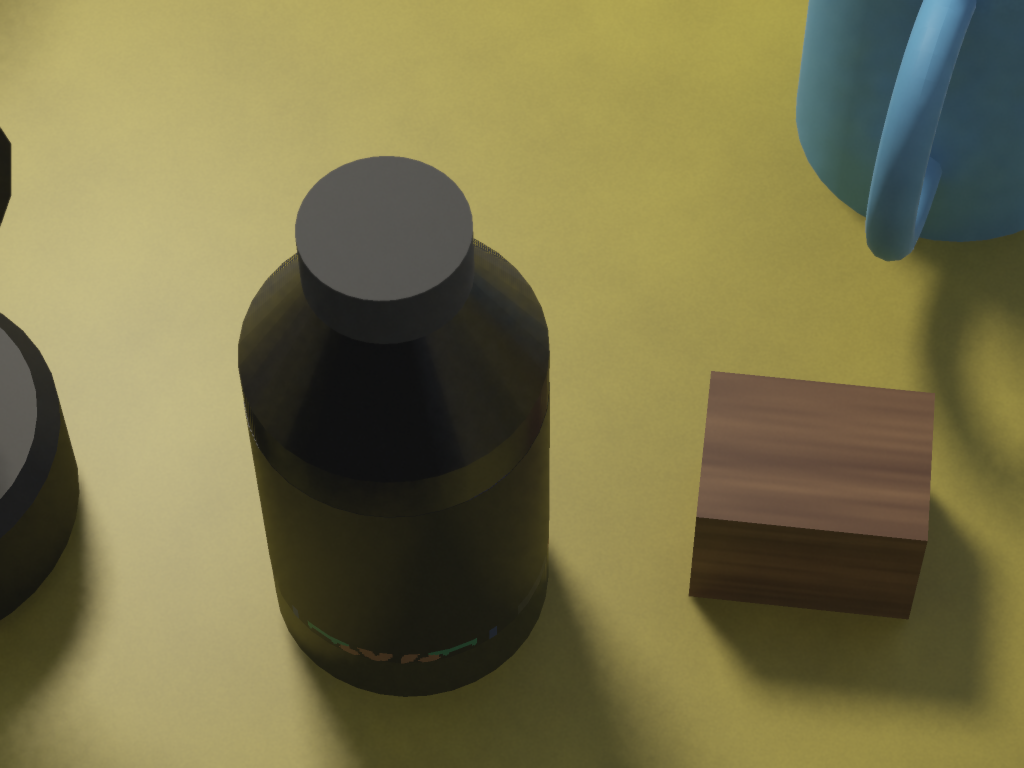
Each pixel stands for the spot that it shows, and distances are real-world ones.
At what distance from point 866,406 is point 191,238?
159 mm

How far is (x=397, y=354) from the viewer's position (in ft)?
1.542

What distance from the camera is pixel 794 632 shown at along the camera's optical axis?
559 mm

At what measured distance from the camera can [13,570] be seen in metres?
0.548

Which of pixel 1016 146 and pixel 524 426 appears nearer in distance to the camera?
pixel 524 426

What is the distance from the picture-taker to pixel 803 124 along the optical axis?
619mm

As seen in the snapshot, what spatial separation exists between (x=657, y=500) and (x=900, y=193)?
0.084 metres

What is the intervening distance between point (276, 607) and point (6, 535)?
5.9 cm

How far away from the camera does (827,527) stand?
0.534m

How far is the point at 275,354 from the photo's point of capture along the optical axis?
483 millimetres

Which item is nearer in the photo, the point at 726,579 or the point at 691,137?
the point at 726,579

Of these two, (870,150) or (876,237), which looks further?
(870,150)

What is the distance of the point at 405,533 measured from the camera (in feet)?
1.626

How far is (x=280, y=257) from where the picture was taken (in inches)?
24.00

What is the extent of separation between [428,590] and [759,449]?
0.075 m

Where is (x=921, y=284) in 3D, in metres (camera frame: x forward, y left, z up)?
(0.604, -0.090, 0.022)

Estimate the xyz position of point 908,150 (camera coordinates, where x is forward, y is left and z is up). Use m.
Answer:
(0.534, -0.077, 0.045)
